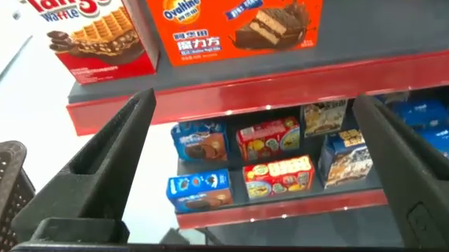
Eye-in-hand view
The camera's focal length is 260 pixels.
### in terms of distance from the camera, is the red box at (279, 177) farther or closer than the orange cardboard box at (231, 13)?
Farther

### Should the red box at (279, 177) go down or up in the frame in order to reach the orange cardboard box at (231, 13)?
Up

